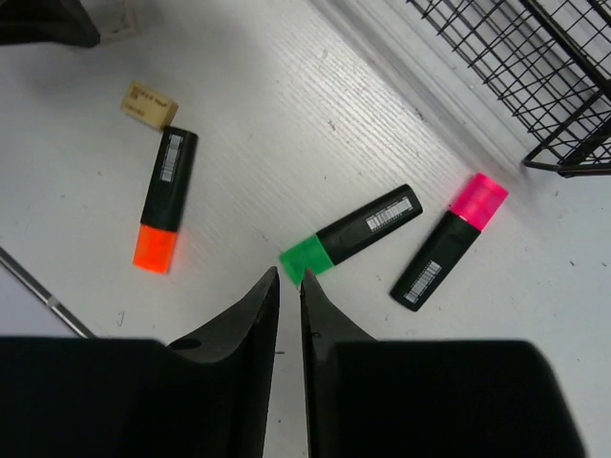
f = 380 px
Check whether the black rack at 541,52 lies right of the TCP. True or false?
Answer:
true
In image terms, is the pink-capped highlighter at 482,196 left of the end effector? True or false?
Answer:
false
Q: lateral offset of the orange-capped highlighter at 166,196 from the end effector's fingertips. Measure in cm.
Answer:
left by 9.3 cm
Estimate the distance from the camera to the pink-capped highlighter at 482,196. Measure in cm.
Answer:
approx. 25.1 cm
